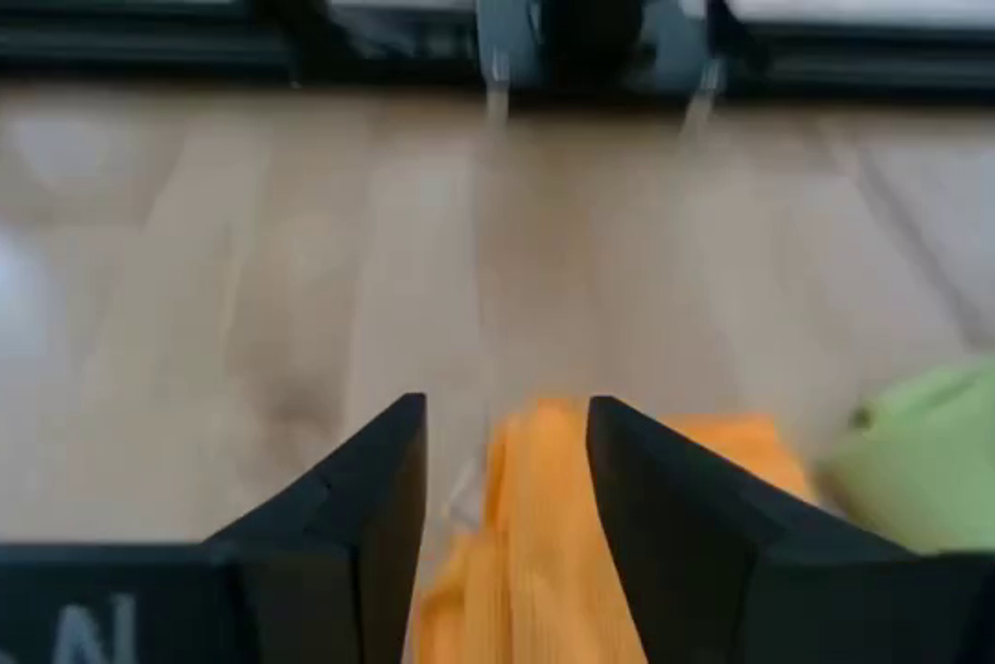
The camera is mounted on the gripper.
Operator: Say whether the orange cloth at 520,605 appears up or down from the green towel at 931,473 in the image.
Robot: down
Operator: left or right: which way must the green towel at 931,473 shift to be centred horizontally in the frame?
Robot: left
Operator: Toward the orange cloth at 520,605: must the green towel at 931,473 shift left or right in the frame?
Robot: left
